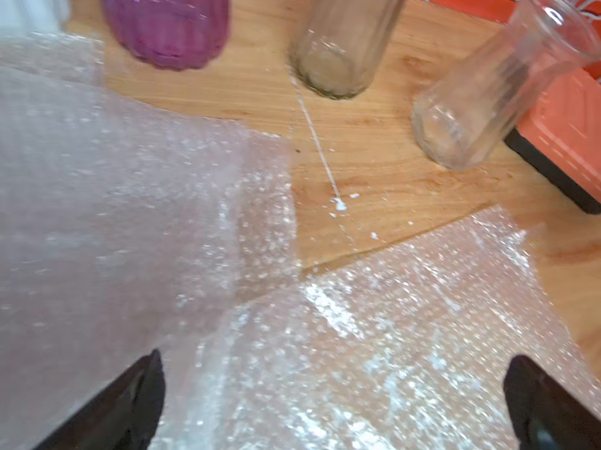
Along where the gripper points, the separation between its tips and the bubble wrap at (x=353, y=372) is 11 cm.
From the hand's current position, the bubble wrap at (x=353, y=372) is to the right.
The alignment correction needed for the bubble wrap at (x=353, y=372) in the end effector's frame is 1 cm right and 15 cm down.
